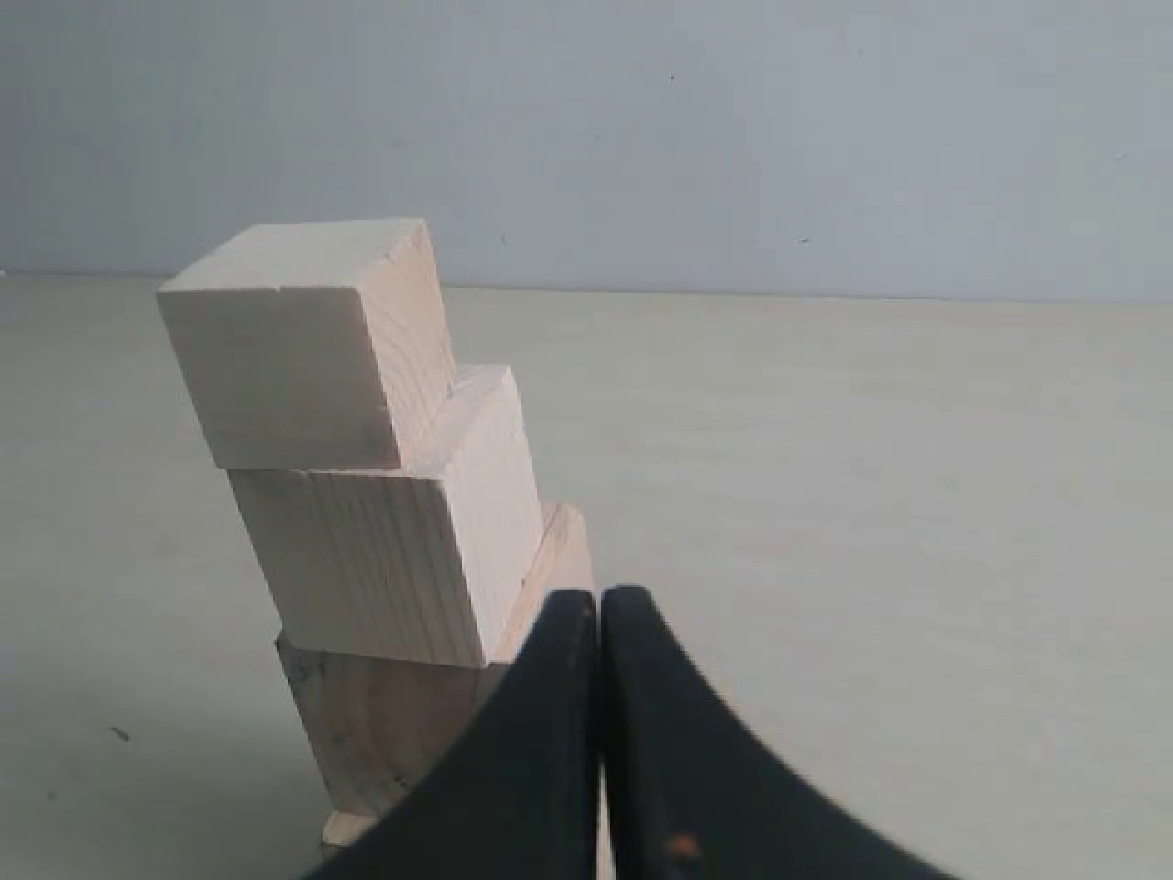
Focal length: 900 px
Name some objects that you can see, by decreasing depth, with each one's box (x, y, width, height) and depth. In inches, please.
1. wooden block: [277, 504, 317, 314]; 8.6 in
2. wooden block: [229, 367, 314, 300]; 7.2 in
3. wooden block: [158, 220, 297, 249]; 6.5 in

